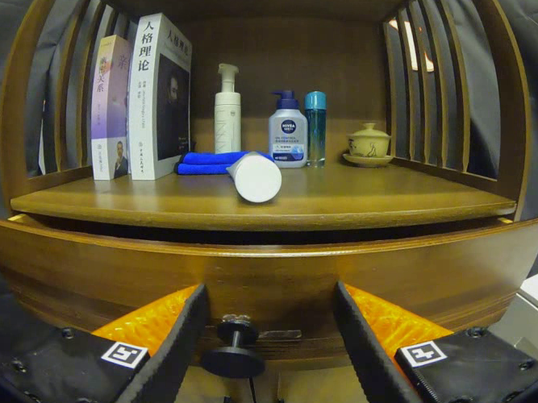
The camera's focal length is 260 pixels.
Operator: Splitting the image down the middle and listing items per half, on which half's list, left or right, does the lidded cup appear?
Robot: right
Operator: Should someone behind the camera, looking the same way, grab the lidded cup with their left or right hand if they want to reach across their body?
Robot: left
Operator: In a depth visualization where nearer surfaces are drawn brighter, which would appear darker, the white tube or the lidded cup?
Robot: the lidded cup
